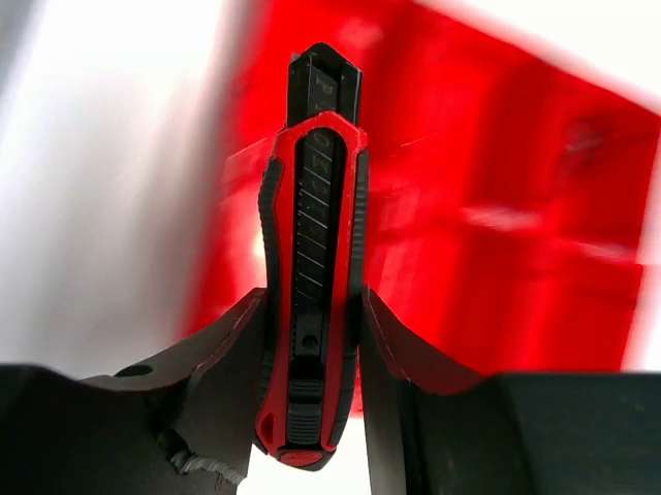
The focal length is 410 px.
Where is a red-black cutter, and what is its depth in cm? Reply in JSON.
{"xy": [312, 186], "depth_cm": 12.6}
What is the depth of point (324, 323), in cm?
13.2
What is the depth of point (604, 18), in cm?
43.0
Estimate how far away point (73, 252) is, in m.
0.29
